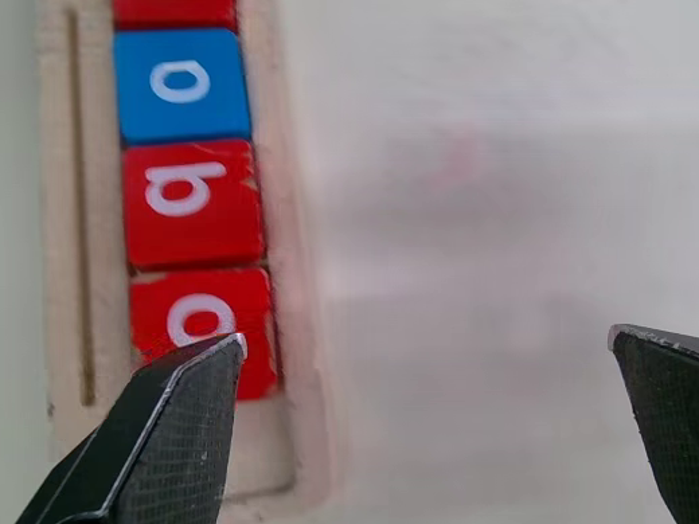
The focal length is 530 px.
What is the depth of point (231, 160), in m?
0.129
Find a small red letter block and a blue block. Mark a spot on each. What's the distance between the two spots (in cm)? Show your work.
Small red letter block: pixel (190, 194), depth ≈ 12.5 cm
Blue block: pixel (180, 82), depth ≈ 13.1 cm
Offset across the image ≈ 3.0 cm
Depth offset = 13.1 - 12.5 = 0.6 cm
Distance = sqrt(offset across the image^2 + depth offset^2) = sqrt(3.0^2 + 0.6^2) = 3.1 cm
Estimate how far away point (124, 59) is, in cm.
13.1
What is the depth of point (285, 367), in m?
0.122
